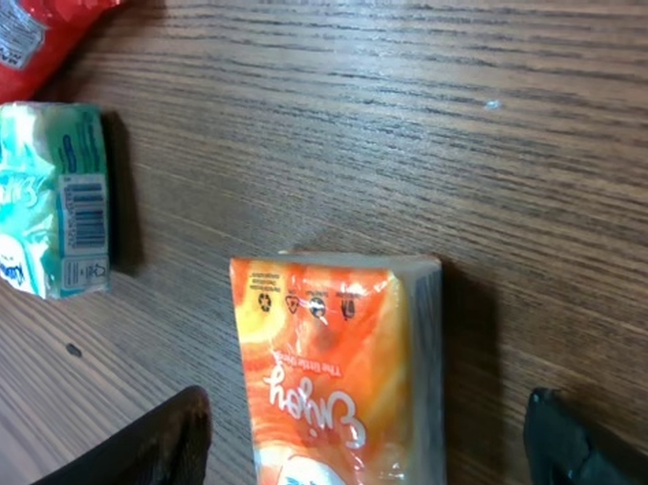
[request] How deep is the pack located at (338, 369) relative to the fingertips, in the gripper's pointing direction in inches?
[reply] 0.2 inches
